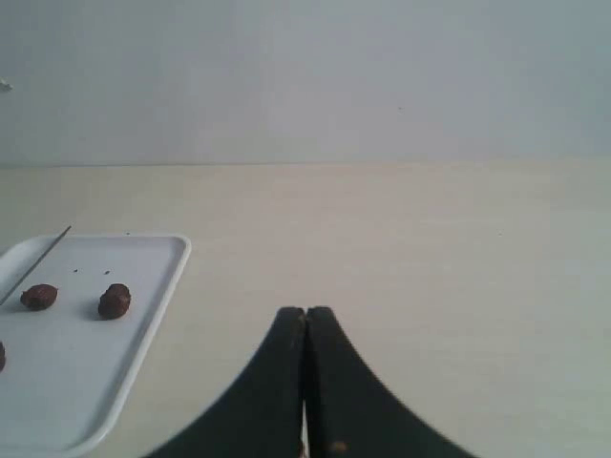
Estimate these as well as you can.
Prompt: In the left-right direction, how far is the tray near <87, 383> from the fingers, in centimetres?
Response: I'd say 15.9 cm to the left.

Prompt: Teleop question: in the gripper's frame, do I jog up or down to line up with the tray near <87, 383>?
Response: It's down.

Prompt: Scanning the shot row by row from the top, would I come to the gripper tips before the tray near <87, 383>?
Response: Yes.

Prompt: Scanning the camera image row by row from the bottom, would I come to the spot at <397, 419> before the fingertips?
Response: Yes.

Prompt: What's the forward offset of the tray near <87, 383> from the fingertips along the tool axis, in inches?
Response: I'd say 7.4 in.

